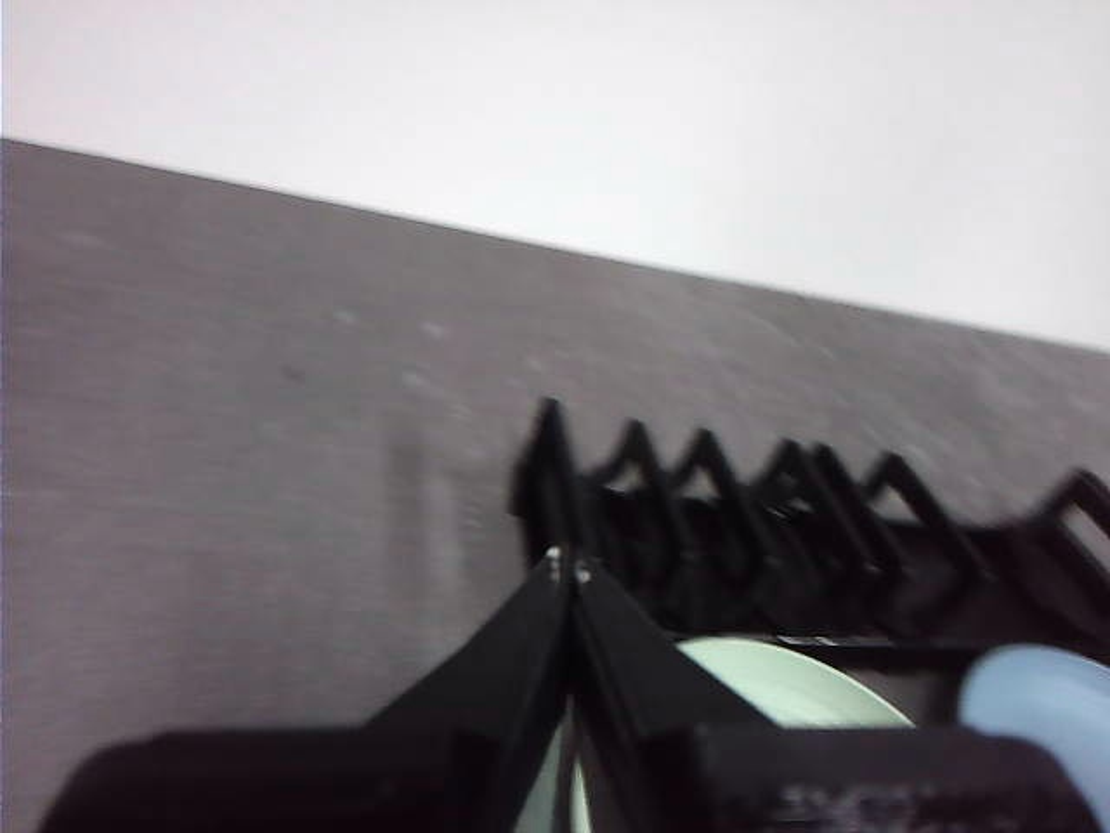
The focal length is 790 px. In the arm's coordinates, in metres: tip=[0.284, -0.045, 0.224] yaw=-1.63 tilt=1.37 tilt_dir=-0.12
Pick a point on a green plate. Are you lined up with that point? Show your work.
Green plate: pixel (790, 682)
Going straight down, the gripper lands: below the image
Gap right in the image ≈ 0.174 m
Gap up in the image ≈ 0.168 m
Image right, in the arm's axes = (cos(yaw), sin(yaw)) = (cos(-1.63), sin(-1.63)) = (-0.059, -0.998)
Image up, in the arm's axes = (-sin(yaw), cos(yaw)) = (0.998, -0.059)
Move = gap right × image right + gap up × image up = 0.174 × (-0.059, -0.998) + 0.168 × (0.998, -0.059) = (0.157, -0.184) m
New position = tip + move = (0.284, -0.045) + (0.157, -0.184) = (0.441, -0.229) m
Distance to move = √(0.157² + (-0.184)²) = 0.242 m
Lined up (within 0.02 m)? 0.242 ≥ 0.02, so no
